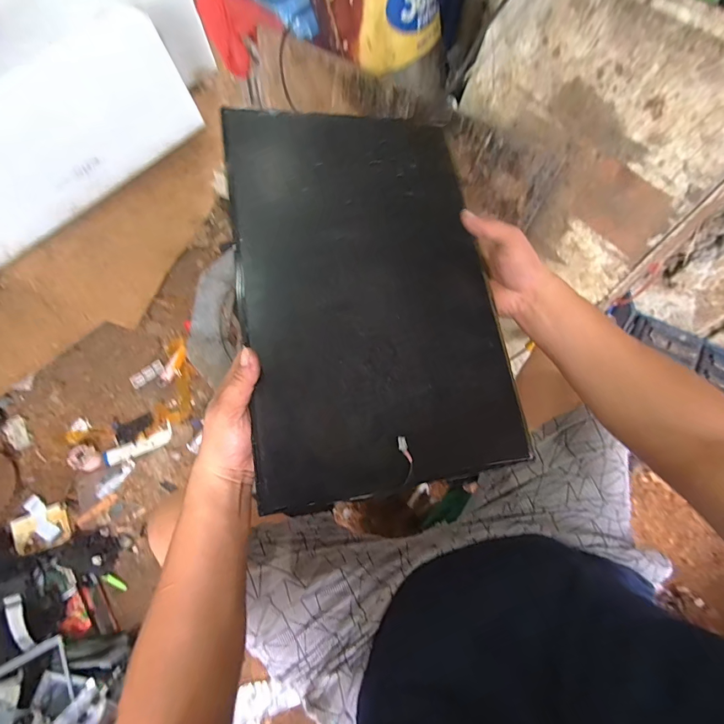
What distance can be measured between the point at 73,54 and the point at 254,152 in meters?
1.287

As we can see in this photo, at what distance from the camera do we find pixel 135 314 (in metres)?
1.090

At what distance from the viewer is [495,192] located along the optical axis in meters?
0.730

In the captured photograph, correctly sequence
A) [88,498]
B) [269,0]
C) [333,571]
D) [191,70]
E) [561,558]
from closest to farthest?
1. [561,558]
2. [333,571]
3. [269,0]
4. [88,498]
5. [191,70]

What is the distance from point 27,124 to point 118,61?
338mm

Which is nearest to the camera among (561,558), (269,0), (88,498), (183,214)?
(561,558)

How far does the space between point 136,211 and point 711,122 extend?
141.6 cm

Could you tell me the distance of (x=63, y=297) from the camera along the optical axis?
108.9 centimetres

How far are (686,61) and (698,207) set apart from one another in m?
0.191

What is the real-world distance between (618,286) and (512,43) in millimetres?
466

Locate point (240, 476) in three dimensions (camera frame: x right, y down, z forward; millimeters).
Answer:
(-112, 106, 348)

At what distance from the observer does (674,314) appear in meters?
0.849

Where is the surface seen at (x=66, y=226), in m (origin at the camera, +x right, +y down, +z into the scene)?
(-0.941, -0.432, 1.202)

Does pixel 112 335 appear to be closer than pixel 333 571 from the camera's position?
No

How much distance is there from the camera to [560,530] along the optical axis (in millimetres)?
450

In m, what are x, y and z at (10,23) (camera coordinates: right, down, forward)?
(-1.049, -1.011, 1.127)

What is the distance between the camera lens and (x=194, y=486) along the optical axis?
0.330 meters

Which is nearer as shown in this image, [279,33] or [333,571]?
[333,571]

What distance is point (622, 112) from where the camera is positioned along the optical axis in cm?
56.9

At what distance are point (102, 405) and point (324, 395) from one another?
944mm

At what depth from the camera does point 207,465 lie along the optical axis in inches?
13.01

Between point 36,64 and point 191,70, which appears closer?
point 36,64

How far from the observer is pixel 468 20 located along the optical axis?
34.96 inches
